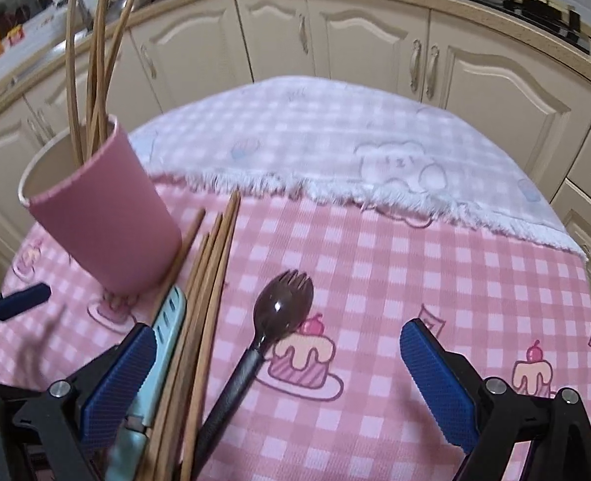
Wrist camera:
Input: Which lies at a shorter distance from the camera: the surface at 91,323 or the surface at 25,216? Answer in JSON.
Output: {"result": "surface at 91,323"}
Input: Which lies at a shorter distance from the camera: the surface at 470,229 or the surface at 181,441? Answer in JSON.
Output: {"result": "surface at 181,441"}
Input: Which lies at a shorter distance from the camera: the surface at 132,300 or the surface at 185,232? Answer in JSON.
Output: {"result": "surface at 132,300"}
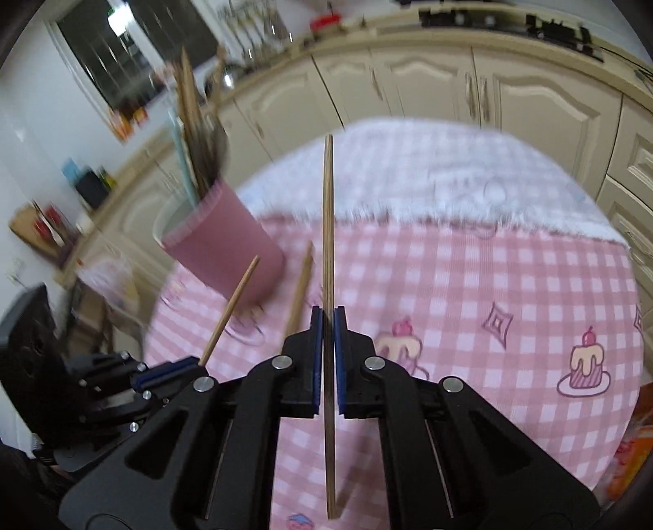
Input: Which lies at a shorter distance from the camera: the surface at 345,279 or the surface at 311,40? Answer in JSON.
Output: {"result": "surface at 345,279"}
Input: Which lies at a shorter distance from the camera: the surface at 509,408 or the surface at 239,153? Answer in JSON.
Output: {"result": "surface at 509,408"}
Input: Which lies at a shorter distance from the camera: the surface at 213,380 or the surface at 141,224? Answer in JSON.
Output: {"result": "surface at 213,380"}
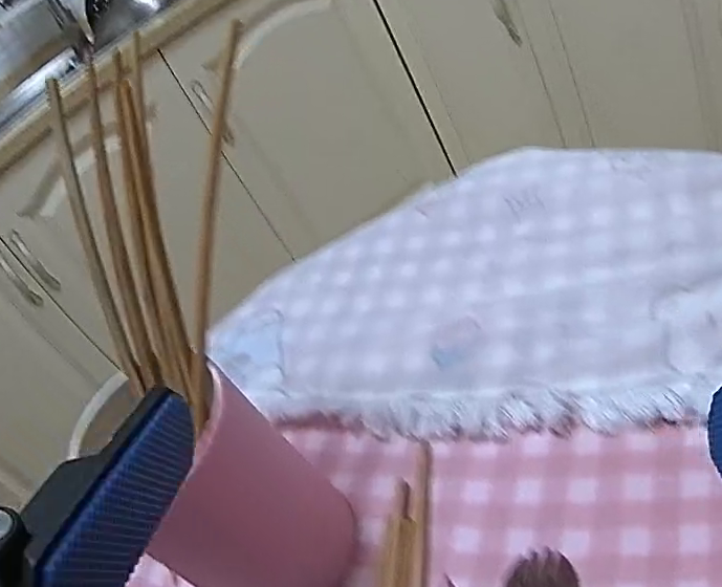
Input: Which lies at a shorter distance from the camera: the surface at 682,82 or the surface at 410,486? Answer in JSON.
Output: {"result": "surface at 410,486"}
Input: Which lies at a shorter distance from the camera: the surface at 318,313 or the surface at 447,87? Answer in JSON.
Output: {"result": "surface at 318,313"}
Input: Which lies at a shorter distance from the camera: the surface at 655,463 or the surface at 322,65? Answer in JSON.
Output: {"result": "surface at 655,463"}
